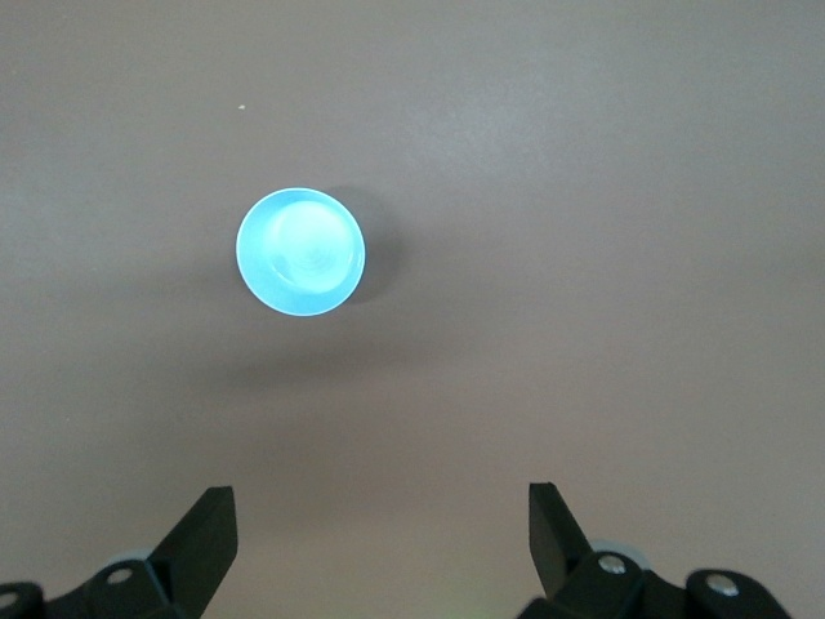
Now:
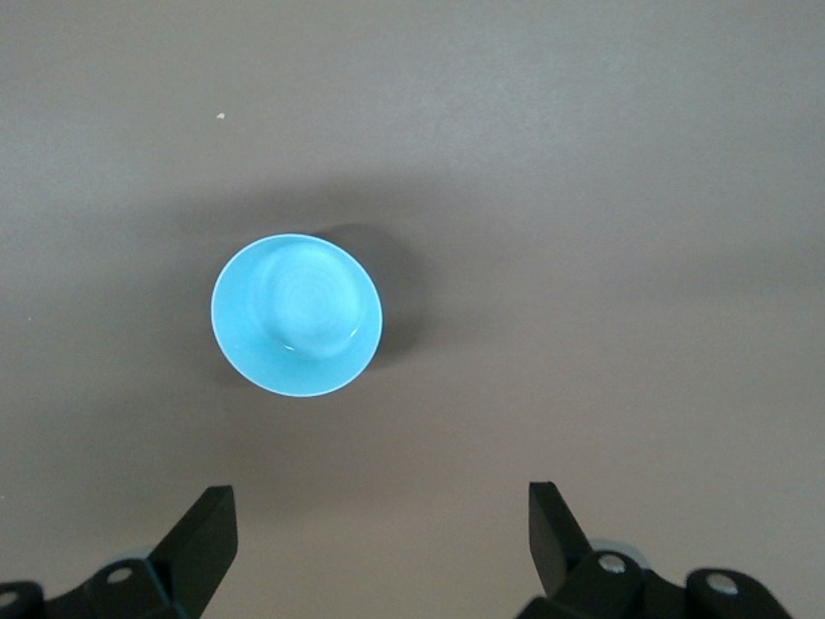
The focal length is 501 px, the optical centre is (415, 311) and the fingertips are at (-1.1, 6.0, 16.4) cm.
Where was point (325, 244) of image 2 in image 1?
[327, 200]
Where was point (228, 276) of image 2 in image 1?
[250, 221]
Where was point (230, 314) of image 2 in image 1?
[250, 252]
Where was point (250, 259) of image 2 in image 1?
[267, 210]
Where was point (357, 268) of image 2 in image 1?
[352, 221]
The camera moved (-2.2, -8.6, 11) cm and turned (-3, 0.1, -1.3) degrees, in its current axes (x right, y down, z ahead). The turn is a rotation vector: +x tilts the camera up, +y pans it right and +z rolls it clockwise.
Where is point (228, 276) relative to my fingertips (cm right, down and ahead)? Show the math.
In image 1: (250, 221)
Lens distortion: small
Corrected for the turn = (250, 221) rotated by (3, -0.1, 1.3) degrees = (250, 190)
Disparity in y = 190 − 276 = -86 px
Pixels from centre = 190 − 311 = -121 px
Depth = (focal length × move down − pixels from centre × move ahead) ÷ disparity = (501 × (-8.6) − (-121) × 11) ÷ (-86) = (-4308.6 − (-1331)) ÷ (-86) = -2977.6 ÷ (-86) = 34.6 cm
Right of the camera = (x − centre x) × depth ÷ focal length = (228 − 415) × 34.6 ÷ 501 = -12.9 cm
Down from the camera = (y − centre y) × depth ÷ focal length = (276 − 311) × 34.6 ÷ 501 = -2.4 cm
From the fingertips = (right, down, depth) − fingertips = (-12.9, -2.4, 34.6) − (-1.1, 6.0, 16.4) = (-11.8, -8.4, 18.2) cm
Between the fingers? no
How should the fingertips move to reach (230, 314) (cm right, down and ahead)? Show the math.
In image 1: (250, 252)
Lens distortion: small
Corrected for the turn = (250, 252) rotated by (3, -0.1, 1.3) degrees = (249, 221)
Disparity in y = 221 − 314 = -93 px
Pixels from centre = 221 − 311 = -90 px
Depth = (focal length × move down − pixels from centre × move ahead) ÷ disparity = (501 × (-8.6) − (-90) × 11) ÷ (-93) = (-4308.6 − (-990)) ÷ (-93) = -3318.6 ÷ (-93) = 35.7 cm
Right of the camera = (x − centre x) × depth ÷ focal length = (230 − 415) × 35.7 ÷ 501 = -13.2 cm
Down from the camera = (y − centre y) × depth ÷ focal length = (314 − 311) × 35.7 ÷ 501 = 0.2 cm
From the fingertips = (right, down, depth) − fingertips = (-13.2, 0.2, 35.7) − (-1.1, 6.0, 16.4) = (-12.1, -5.8, 19.3) cm
Between the fingers? no
